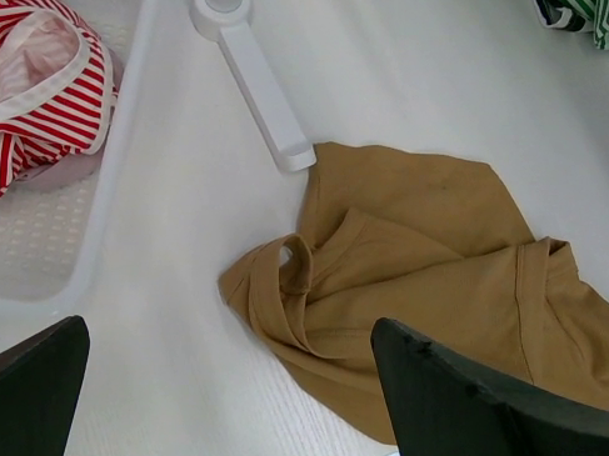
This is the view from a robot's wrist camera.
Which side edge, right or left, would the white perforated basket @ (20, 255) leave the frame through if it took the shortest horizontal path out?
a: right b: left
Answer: b: left
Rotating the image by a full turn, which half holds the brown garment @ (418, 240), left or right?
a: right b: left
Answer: a: right
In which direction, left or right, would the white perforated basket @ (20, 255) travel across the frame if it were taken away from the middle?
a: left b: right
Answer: a: left
